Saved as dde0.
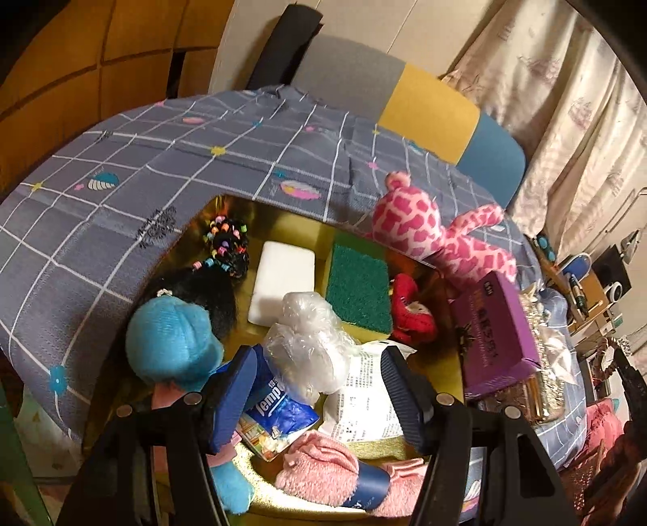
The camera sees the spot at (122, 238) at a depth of 22 cm.
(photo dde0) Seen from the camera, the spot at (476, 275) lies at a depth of 28 cm.
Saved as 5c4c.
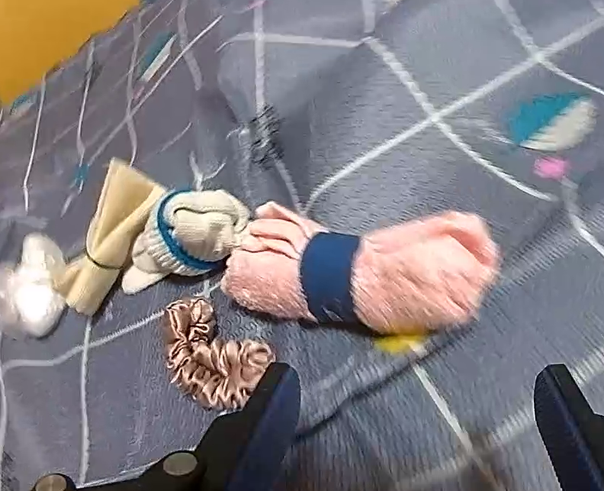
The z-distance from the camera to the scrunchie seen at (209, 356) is 23 cm.
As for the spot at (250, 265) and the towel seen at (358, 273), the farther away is the spot at (250, 265).
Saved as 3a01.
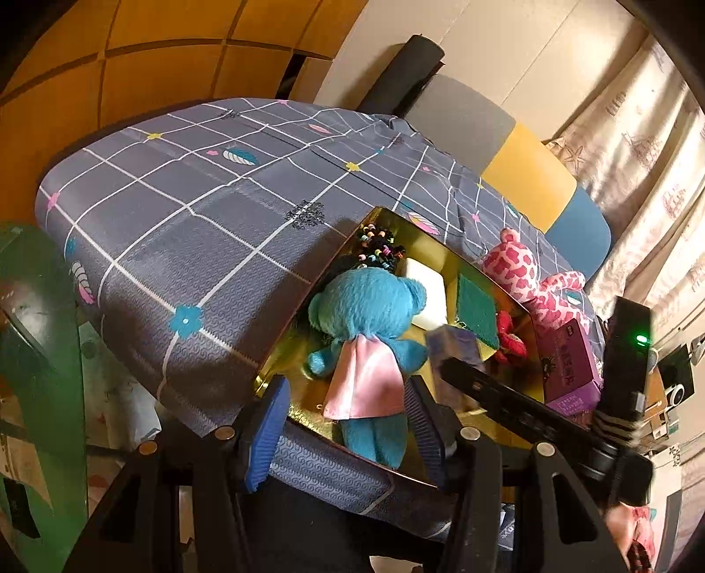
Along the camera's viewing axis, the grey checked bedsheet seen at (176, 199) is 25 cm out.
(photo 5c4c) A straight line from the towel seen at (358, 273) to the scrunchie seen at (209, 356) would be 9 cm long.
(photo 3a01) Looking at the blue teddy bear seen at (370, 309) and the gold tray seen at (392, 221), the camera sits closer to the blue teddy bear.
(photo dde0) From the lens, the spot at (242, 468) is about 14 cm away.
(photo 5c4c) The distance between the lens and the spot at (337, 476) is 18 cm.
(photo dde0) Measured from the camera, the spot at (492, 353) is 17 cm away.
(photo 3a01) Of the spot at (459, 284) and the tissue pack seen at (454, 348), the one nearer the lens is the tissue pack seen at (454, 348).
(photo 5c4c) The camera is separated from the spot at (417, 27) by 29 cm.
